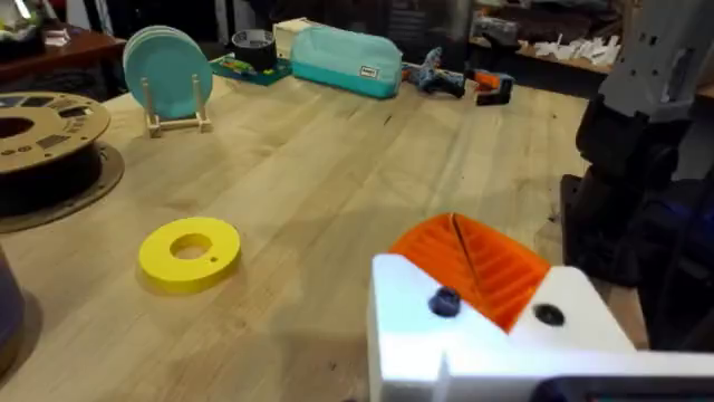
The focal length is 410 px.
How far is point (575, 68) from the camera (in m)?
1.654
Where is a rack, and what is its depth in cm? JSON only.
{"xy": [179, 126], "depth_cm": 59.9}
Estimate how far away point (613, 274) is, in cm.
40.8
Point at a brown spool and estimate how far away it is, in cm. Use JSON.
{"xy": [45, 146], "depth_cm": 40.5}
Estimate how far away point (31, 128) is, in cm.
43.2
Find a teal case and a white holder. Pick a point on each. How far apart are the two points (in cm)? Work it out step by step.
Teal case: pixel (347, 56), depth ~ 76.6 cm
White holder: pixel (203, 122), depth ~ 59.6 cm
Difference in the image plane ~ 26.2 cm
Depth difference = 76.6 - 59.6 = 17.0 cm
Total distance = sqrt(difference in the image plane**2 + depth difference**2) = sqrt(26.2**2 + 17.0**2) = 31.2 cm
